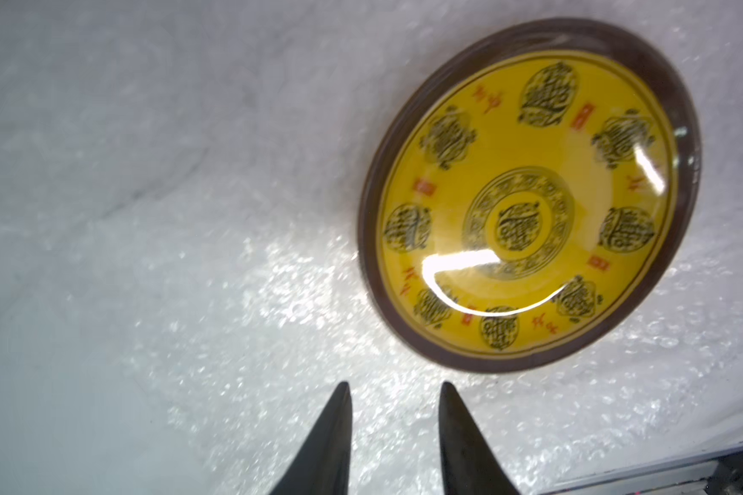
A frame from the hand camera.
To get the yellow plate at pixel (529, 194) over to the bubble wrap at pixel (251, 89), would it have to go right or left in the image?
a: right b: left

b: left

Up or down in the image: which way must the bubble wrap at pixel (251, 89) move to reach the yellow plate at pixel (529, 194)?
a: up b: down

b: down

